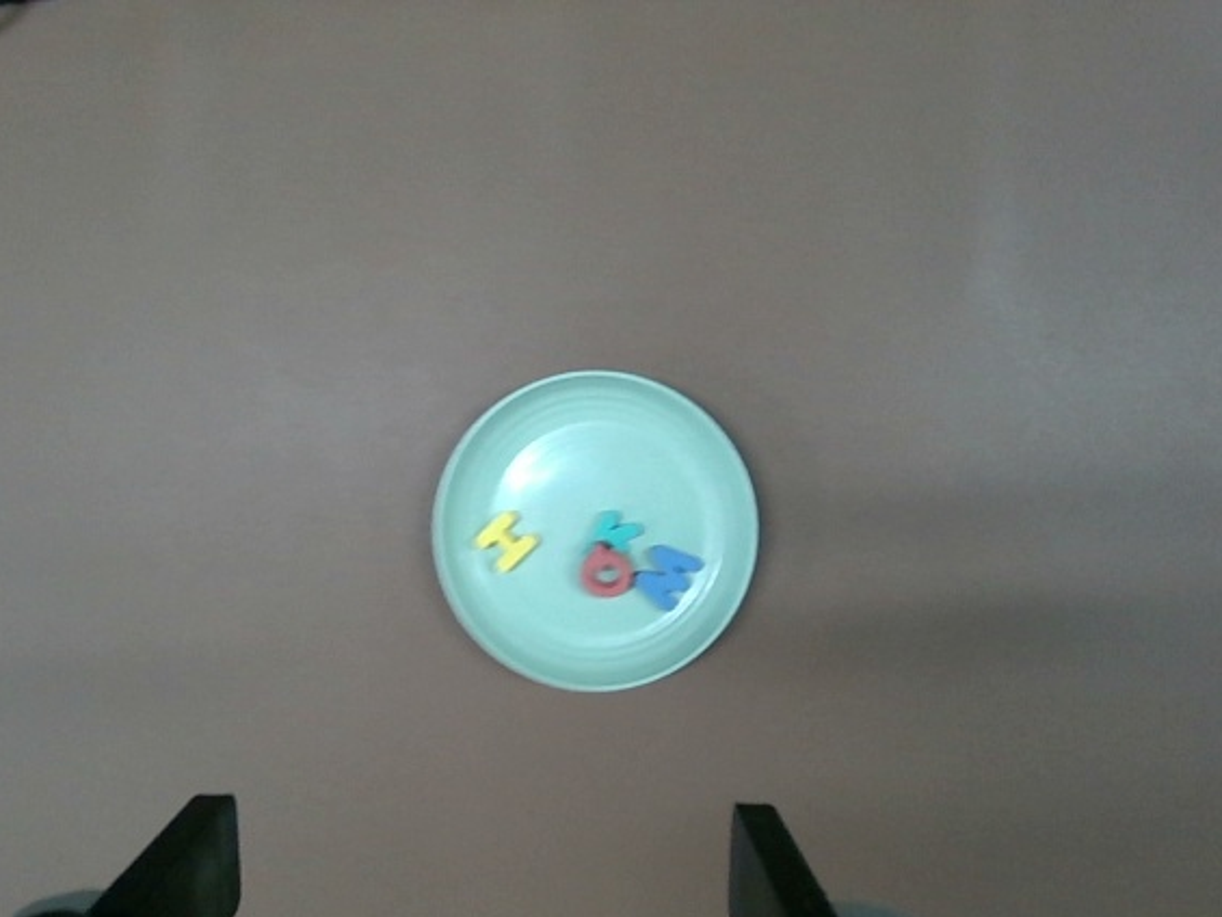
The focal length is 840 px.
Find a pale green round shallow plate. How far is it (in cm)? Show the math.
Pixel: (582, 444)
Edge pixels: (433, 532), (758, 532)
Size in pixels = 758 - 433 = 325 px
Physical size ≈ 20.1 cm
Distance = focal length · physical size / size in pixels = 840 · 20.1 / 325 = 52.0 cm
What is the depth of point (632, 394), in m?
0.521
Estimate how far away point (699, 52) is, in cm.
51.7
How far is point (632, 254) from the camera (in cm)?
53.0
